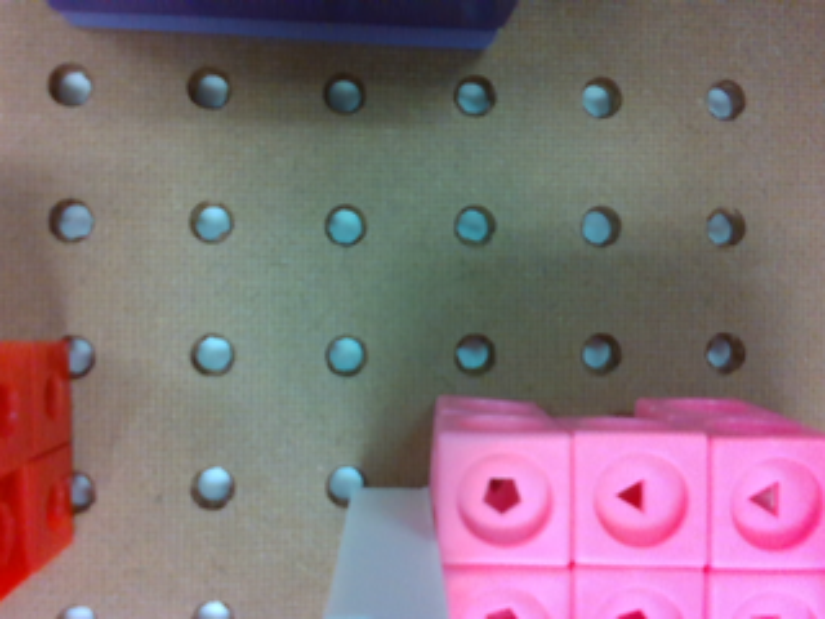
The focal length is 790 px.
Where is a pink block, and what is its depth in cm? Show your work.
Location: (640, 470)
Edges: (576, 492), (705, 492)
Apparent size = 705 - 576 = 129 px
True size ≈ 2.0 cm
Depth = focal length * true size / apparent size = 790 * 2.0 / 129 = 12.2 cm
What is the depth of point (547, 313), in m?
0.157
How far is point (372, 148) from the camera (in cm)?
15.4
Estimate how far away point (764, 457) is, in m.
0.122
